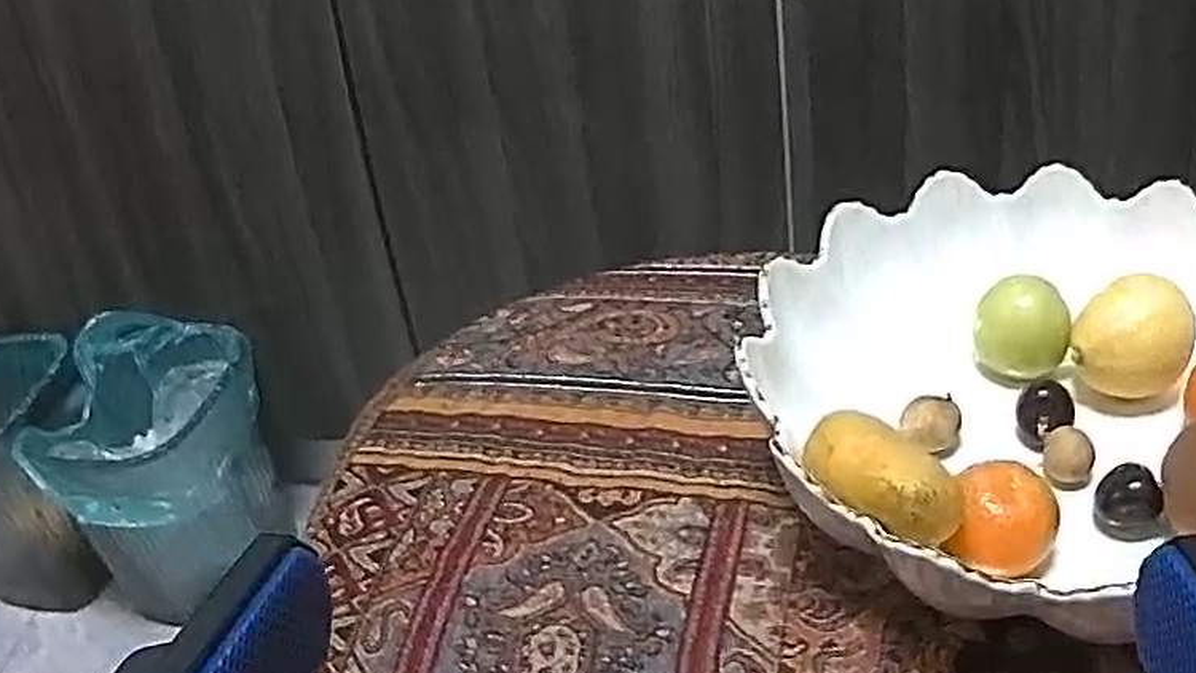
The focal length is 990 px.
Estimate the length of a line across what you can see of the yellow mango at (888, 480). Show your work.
True size ~ 6.0 cm
Edge pixels: (812, 432), (958, 524)
Size in the image = sqrt((958 - 812)**2 + (524 - 432)**2) = 173 px
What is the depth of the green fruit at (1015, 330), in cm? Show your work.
True size ~ 4.7 cm
Edge pixels: (971, 330), (1072, 330)
Size in the image = 1072 - 971 = 101 px
Depth = focal length * true size / size in the image = 990 * 4.7 / 101 = 46.1 cm
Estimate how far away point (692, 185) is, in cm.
91.2
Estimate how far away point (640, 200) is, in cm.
91.9
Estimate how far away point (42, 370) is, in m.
0.954
